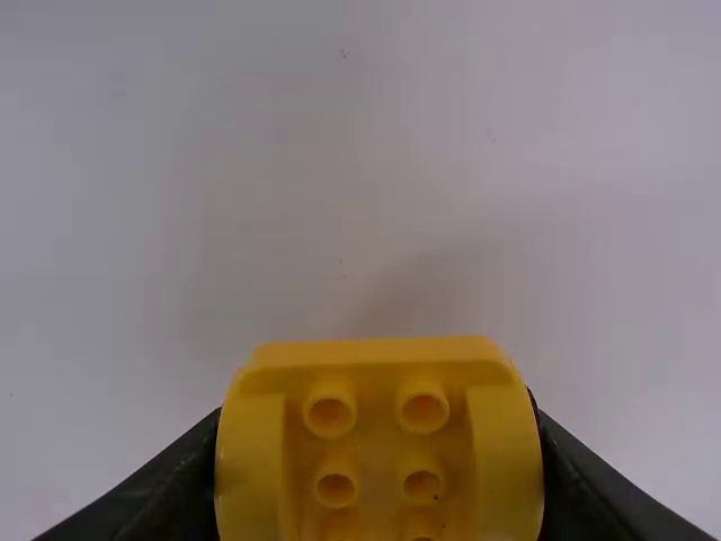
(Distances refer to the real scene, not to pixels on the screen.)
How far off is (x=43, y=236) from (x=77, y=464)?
73 mm

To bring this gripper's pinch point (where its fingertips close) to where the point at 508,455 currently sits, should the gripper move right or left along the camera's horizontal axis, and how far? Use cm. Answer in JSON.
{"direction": "right", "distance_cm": 2.4}

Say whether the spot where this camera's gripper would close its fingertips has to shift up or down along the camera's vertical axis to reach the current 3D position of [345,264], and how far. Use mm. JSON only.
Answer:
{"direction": "up", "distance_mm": 37}

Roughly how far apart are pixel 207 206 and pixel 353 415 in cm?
6.2

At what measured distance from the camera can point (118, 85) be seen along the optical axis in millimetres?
95

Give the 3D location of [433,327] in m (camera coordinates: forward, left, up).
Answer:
(0.130, -0.019, -0.016)

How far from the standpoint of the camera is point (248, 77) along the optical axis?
0.322 ft

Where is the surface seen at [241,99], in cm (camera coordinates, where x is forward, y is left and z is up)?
(10.0, 2.9, 4.0)

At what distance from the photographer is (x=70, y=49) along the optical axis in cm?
9.1

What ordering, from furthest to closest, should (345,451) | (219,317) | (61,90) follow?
(219,317) > (61,90) > (345,451)

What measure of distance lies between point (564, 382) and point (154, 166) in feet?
0.45

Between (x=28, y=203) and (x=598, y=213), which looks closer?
(x=28, y=203)

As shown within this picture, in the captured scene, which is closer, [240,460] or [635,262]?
[240,460]

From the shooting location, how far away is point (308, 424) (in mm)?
80

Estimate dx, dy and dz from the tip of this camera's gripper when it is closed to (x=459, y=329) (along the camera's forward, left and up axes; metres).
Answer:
(0.037, -0.026, 0.018)

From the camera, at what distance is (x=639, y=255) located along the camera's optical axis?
131 mm

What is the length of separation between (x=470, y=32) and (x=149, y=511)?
0.11 metres

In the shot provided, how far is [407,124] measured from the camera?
107 mm

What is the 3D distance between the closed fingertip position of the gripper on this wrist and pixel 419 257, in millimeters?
49

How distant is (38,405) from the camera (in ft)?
0.40

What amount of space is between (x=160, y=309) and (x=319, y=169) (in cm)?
5.6

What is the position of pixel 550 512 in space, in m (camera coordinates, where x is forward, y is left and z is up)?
(0.078, -0.032, -0.042)

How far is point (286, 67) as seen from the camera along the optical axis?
0.323 feet

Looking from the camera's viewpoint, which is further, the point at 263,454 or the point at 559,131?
the point at 559,131

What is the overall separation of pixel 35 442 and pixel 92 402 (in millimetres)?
22

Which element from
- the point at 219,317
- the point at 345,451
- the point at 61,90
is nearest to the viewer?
the point at 345,451

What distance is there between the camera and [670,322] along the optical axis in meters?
0.14
